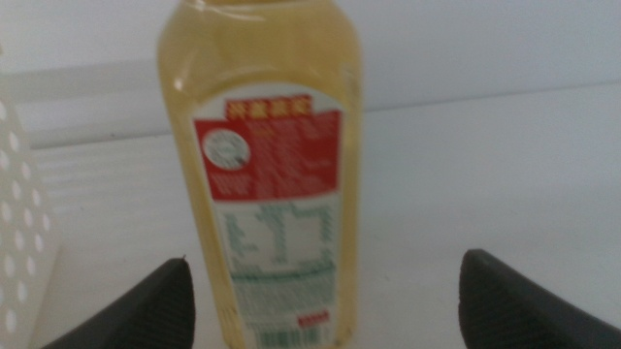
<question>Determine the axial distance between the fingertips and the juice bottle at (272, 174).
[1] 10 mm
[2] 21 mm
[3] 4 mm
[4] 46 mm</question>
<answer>2</answer>
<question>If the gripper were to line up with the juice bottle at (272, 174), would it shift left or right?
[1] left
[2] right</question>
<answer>1</answer>
